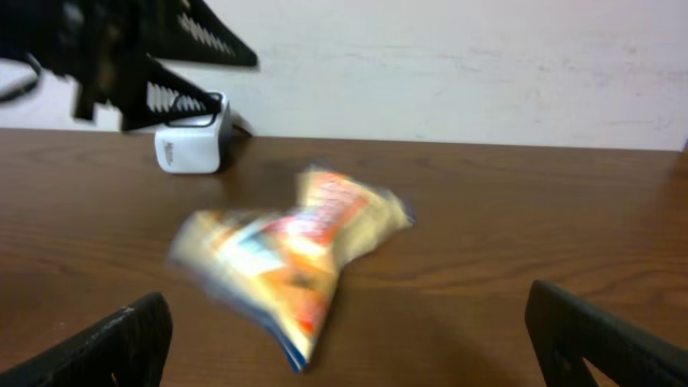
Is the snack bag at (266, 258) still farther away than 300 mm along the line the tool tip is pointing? No.
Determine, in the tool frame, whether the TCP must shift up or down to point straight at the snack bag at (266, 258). Down.
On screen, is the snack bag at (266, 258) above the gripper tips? Yes.
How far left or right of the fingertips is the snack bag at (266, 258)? 6.6 cm left.
